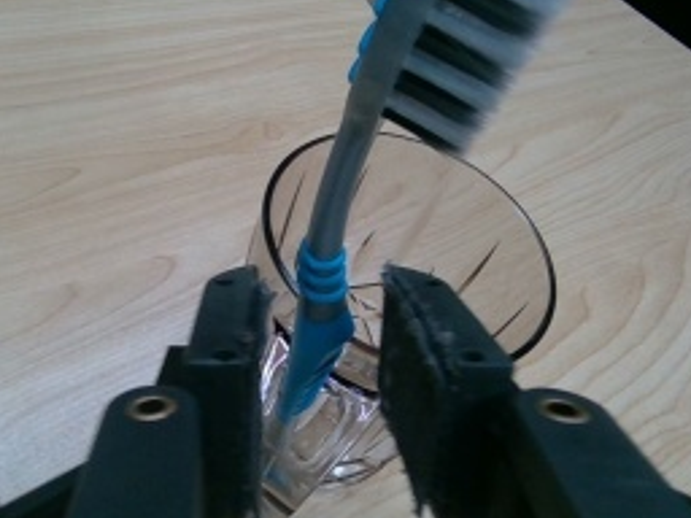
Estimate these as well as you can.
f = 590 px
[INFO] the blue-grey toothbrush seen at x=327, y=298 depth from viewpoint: 8.3 centimetres
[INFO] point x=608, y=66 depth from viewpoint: 48.6 centimetres
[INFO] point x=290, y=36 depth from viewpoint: 37.7 centimetres
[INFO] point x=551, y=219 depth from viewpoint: 34.3 centimetres
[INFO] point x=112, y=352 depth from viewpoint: 20.9 centimetres
